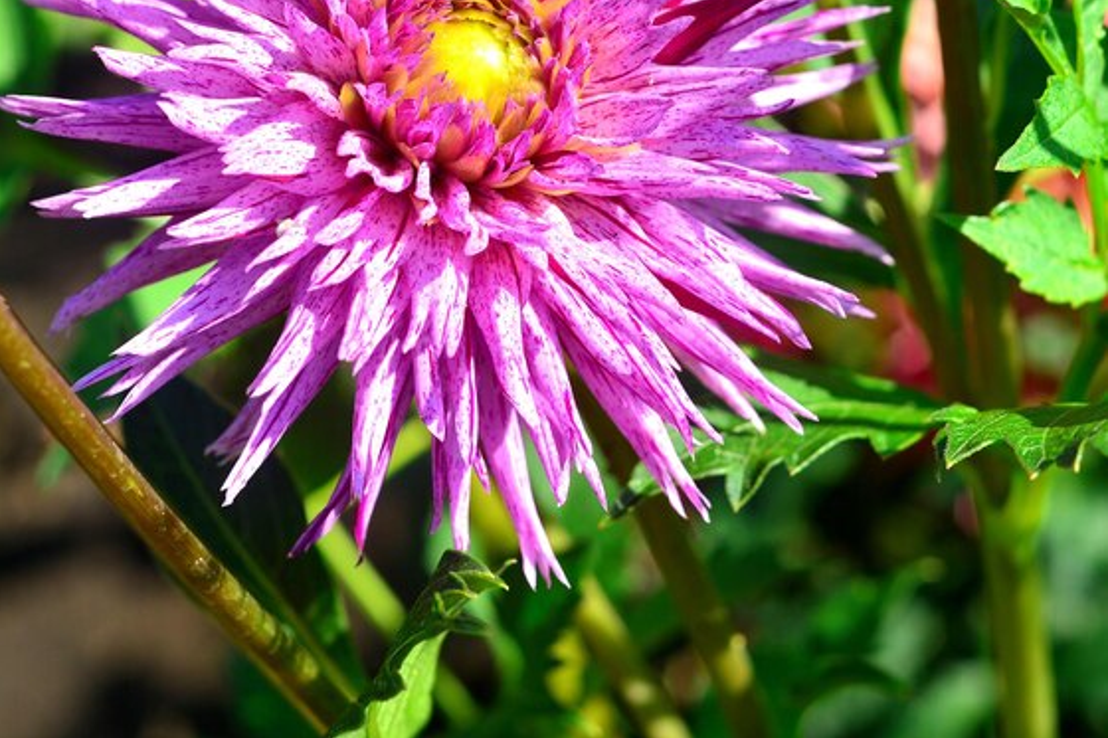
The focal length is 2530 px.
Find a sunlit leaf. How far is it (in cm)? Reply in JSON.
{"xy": [792, 450], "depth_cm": 37.4}
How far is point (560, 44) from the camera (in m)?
0.374
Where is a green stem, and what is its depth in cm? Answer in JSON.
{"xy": [644, 697], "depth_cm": 46.7}
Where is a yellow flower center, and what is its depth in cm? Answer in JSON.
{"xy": [479, 62], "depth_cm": 37.6}
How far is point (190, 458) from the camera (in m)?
0.399
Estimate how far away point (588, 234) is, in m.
0.364
